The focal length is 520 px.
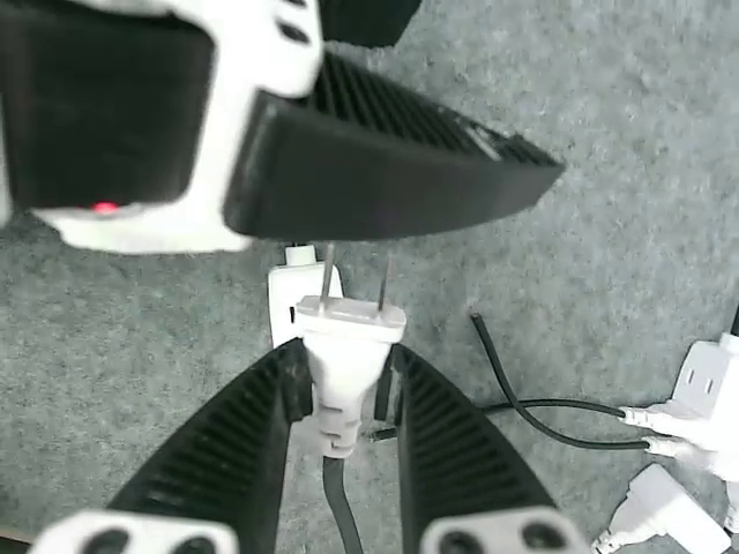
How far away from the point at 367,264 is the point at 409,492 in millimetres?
143

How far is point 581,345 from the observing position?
256mm

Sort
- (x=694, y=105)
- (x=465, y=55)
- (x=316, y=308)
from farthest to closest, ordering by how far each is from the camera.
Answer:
1. (x=694, y=105)
2. (x=465, y=55)
3. (x=316, y=308)

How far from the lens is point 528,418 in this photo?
25.3 centimetres

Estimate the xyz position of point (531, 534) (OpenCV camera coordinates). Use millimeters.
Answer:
(22, 37, 75)

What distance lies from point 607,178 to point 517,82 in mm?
61

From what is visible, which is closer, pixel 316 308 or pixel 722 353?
pixel 316 308

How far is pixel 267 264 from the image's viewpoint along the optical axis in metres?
0.217

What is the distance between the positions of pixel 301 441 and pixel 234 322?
0.216 feet

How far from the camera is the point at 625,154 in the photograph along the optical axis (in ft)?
0.767

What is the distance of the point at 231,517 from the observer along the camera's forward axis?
0.264 feet

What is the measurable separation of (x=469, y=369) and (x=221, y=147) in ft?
0.630

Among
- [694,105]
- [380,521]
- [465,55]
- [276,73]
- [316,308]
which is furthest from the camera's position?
[380,521]

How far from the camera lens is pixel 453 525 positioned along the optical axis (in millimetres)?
76

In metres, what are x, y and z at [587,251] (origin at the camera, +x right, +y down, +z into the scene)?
(0.096, -0.012, 0.243)

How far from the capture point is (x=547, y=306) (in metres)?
0.247

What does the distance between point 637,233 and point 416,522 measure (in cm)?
20.9

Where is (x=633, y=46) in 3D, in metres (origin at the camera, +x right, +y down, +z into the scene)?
(0.107, -0.098, 0.222)

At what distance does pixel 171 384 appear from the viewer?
0.223 metres

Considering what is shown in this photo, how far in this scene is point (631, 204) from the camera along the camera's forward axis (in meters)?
0.241

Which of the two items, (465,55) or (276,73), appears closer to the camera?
(276,73)

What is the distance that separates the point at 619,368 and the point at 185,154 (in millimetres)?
246
